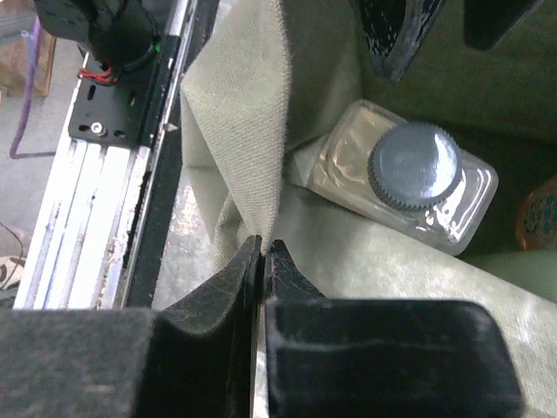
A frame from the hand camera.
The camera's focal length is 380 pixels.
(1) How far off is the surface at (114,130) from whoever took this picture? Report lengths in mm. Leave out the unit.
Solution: 344
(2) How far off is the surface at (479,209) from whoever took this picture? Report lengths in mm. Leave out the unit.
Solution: 162
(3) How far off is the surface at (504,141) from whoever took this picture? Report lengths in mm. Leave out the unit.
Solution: 318
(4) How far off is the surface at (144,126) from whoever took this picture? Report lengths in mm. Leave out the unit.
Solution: 350
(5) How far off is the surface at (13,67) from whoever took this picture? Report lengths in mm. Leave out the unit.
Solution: 1164
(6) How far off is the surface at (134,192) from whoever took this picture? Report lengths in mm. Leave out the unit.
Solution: 345
